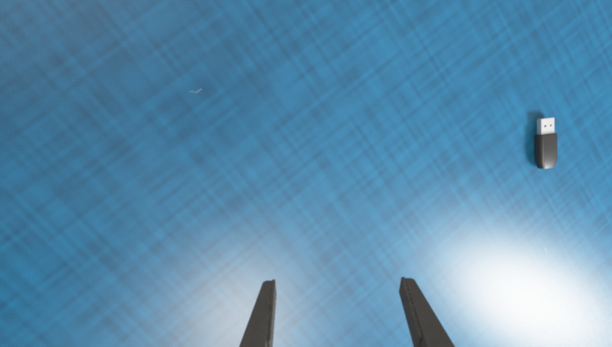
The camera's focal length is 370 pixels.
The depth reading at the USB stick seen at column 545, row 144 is 279 millimeters.
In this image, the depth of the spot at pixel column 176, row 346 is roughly 239 millimeters.
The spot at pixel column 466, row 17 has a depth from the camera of 261 millimeters.
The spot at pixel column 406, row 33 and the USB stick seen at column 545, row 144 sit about 138 millimeters from each other.
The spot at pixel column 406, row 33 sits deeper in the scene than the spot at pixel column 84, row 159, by 38 millimeters.
